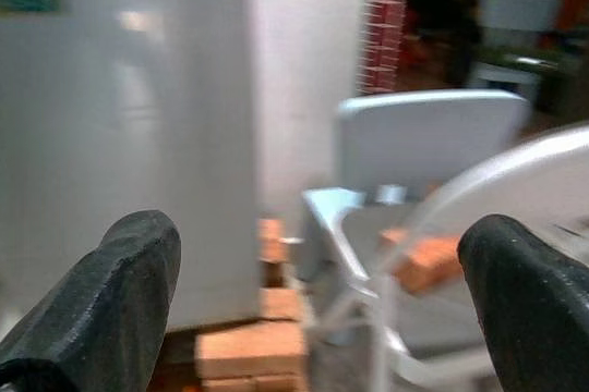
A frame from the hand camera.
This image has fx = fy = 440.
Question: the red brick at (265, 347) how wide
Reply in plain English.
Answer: Approximately 9.2 cm.

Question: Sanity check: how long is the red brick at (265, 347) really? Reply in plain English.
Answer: Maybe 19.9 cm.

